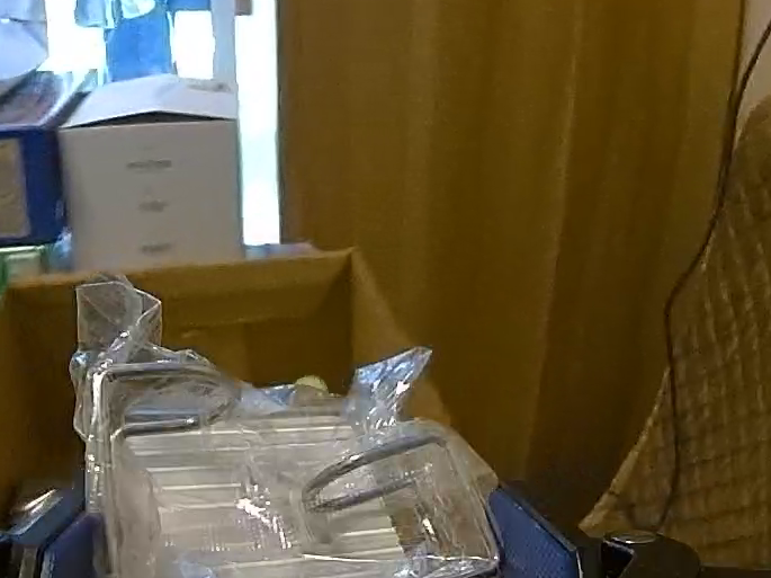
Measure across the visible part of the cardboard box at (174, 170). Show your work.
Real span: about 13.0 cm
Endpoints: (63, 179), (238, 166)
Span in pixels = sqrt((238 - 63)^2 + (179 - 166)^2) = 175 px
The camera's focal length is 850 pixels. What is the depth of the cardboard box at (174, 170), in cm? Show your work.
Distance = focal length * real span / span in pixels = 850 * 13.0 / 175 = 63.1 cm
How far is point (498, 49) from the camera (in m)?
0.776
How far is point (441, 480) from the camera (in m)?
0.136
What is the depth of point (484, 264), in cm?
87.5
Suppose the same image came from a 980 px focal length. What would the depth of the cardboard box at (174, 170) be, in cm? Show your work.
Distance = focal length * real span / span in pixels = 980 * 13.0 / 175 = 72.8 cm
